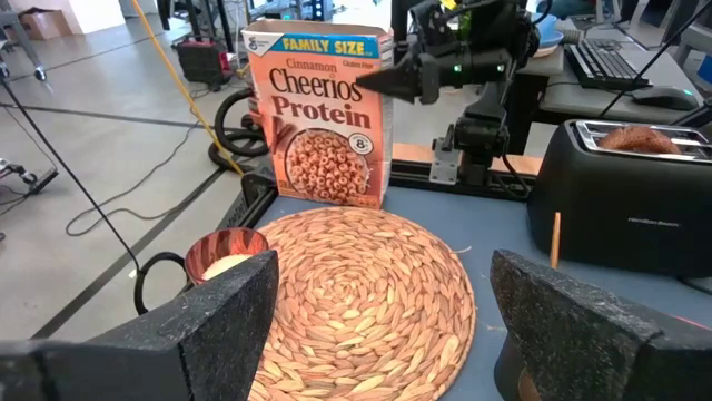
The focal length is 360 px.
[request] How far is point 376,62 from me, looking through this camera?
[reply] The depth is 479 mm.
[request] Now determine: point 505,305 or point 339,322, which is farther from the camera?
[reply] Point 339,322 is farther.
[request] I need to know if point 668,197 is closer than 700 mm to the camera.
[reply] yes
[request] Estimate depth: point 641,127.
[reply] It's 458 mm away.
[request] Find the real distance, not the image one, between point 505,305 and point 339,322.
[reply] 378 mm or so.
[request] Given point 132,46 and point 11,209, return the one farther from the camera.
[reply] My answer is point 132,46.
